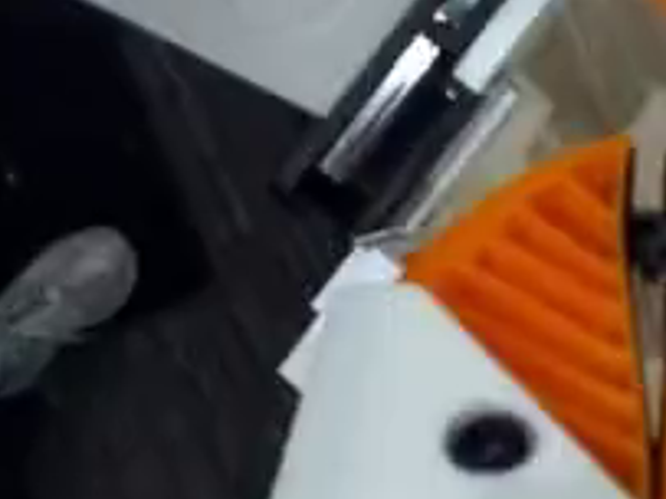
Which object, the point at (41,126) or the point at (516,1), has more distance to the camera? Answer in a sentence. The point at (41,126) is more distant.
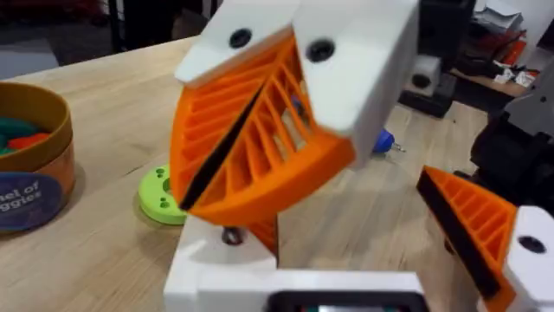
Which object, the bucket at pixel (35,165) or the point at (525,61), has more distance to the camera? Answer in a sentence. The point at (525,61) is more distant.
